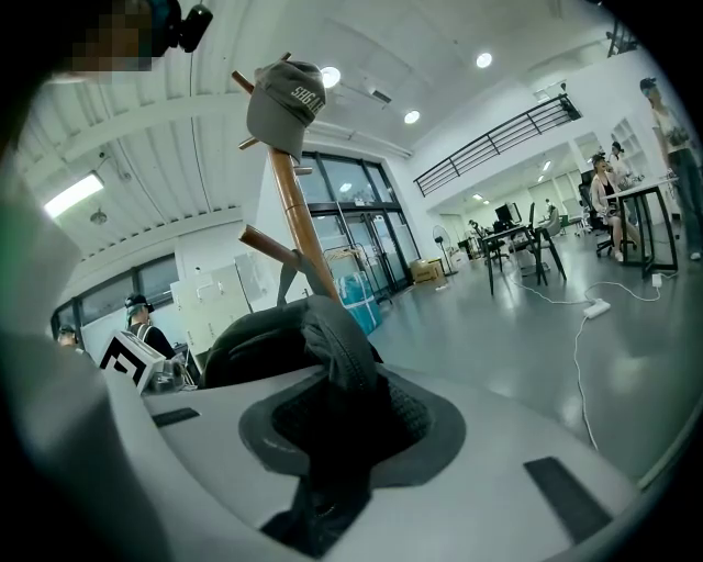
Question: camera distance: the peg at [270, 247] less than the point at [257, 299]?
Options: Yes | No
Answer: Yes

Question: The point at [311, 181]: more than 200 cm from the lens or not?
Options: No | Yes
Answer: Yes

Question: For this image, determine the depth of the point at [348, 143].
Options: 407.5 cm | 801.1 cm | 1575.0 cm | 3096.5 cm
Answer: 407.5 cm

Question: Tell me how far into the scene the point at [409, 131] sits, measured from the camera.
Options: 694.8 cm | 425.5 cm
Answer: 425.5 cm

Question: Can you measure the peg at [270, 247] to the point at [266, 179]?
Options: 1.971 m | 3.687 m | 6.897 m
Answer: 3.687 m

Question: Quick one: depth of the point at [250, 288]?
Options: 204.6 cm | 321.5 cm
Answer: 204.6 cm

